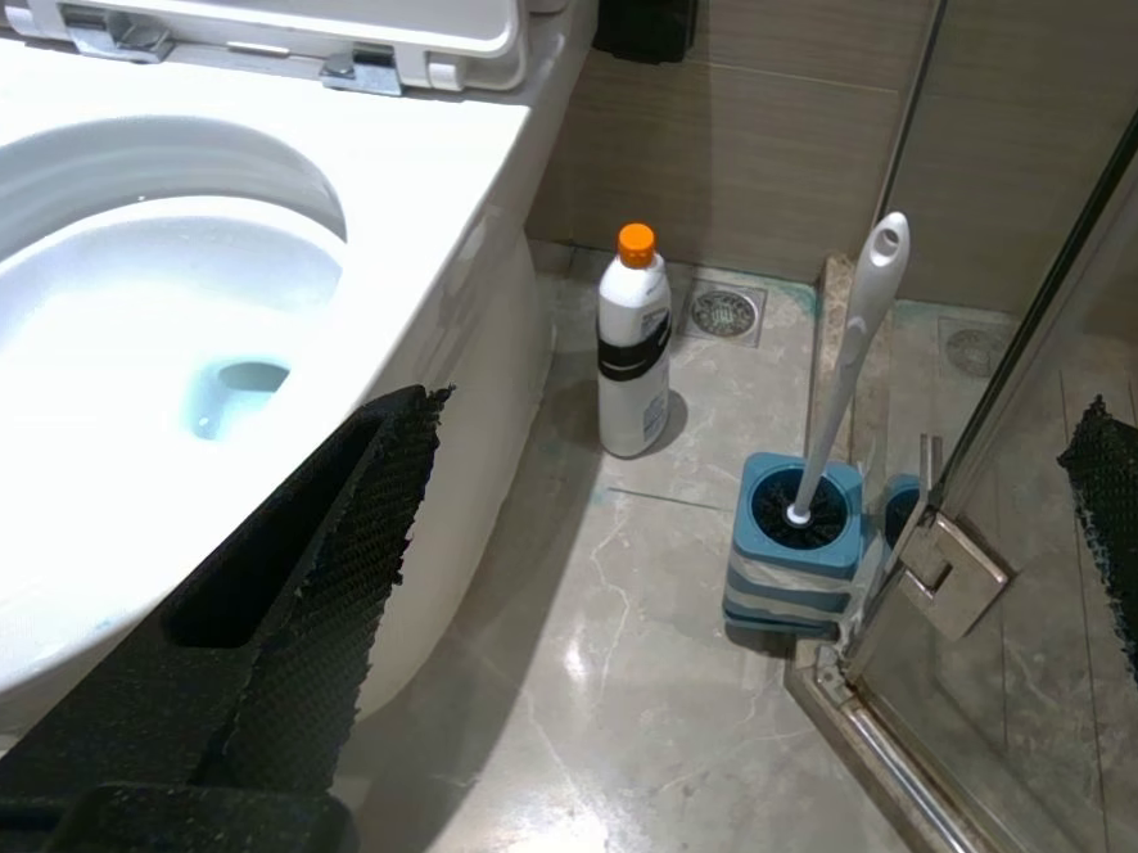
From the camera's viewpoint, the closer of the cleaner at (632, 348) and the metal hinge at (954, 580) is the metal hinge.
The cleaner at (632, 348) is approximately 73 mm in width.
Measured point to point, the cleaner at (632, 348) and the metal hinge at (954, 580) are 389 mm apart.
